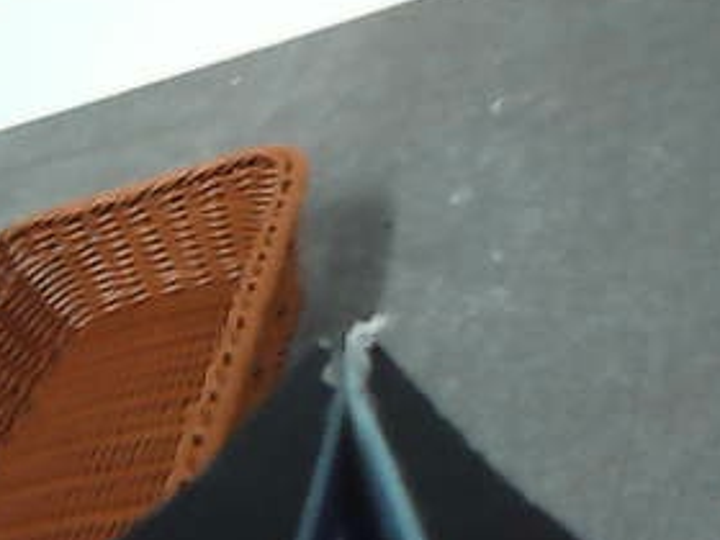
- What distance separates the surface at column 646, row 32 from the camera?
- 0.63m
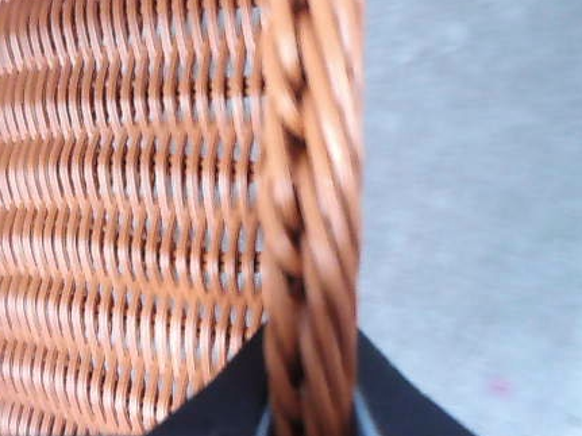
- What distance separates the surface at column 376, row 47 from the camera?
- 0.31m
